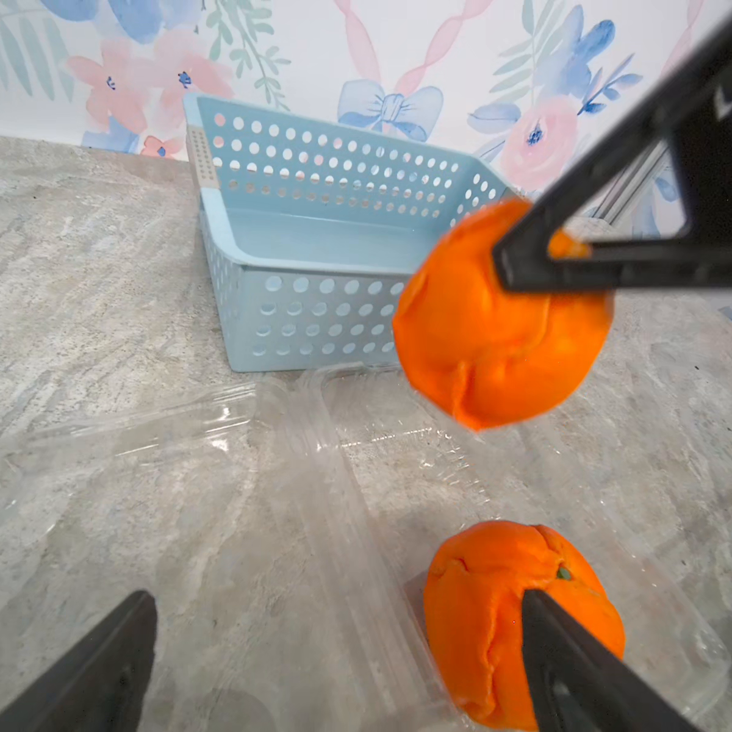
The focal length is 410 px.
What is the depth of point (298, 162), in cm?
37.6
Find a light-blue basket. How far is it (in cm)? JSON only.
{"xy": [330, 204], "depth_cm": 41.2}
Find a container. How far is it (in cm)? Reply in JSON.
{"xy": [419, 479], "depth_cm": 24.8}
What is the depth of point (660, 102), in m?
0.087
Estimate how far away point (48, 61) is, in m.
0.360
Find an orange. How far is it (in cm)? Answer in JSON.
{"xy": [497, 560], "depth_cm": 15.1}
